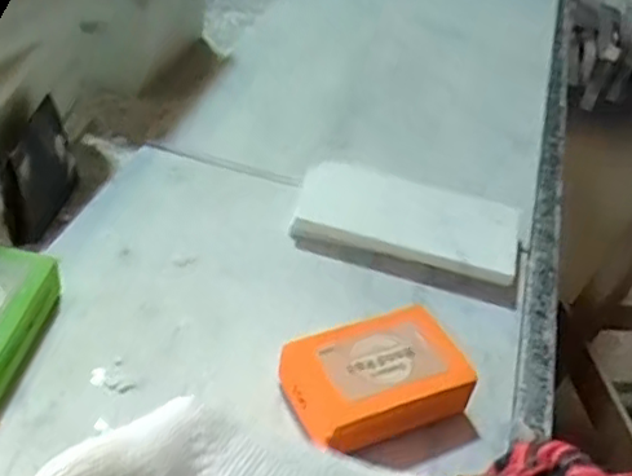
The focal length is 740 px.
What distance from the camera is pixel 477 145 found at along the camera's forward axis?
76.1 cm

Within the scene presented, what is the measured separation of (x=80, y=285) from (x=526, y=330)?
0.957ft

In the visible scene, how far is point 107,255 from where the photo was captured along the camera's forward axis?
482 mm

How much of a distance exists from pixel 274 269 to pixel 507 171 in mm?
350

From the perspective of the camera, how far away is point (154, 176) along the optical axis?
1.893 ft

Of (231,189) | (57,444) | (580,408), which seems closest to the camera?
(57,444)

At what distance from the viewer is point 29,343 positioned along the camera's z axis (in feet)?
1.307

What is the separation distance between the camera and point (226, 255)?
1.699 feet

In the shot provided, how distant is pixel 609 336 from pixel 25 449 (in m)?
1.337

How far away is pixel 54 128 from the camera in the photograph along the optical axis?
51.6 centimetres

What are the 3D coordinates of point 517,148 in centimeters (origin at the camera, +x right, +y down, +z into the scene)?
(19.4, -8.7, 72.4)

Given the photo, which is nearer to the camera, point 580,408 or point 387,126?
point 387,126

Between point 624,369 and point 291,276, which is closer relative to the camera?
point 291,276

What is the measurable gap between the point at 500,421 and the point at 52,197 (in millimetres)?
332

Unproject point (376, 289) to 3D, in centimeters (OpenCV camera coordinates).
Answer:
(4.1, 3.5, 50.1)

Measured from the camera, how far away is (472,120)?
76.4cm

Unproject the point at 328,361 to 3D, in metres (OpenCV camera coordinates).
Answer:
(0.007, 0.067, 0.397)

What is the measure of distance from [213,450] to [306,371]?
0.549 feet

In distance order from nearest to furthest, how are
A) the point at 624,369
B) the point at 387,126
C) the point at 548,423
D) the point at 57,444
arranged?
the point at 57,444, the point at 548,423, the point at 387,126, the point at 624,369

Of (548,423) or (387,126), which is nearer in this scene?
(548,423)

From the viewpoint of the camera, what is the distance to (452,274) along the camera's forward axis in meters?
0.503

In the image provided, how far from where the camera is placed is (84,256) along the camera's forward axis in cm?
47.0
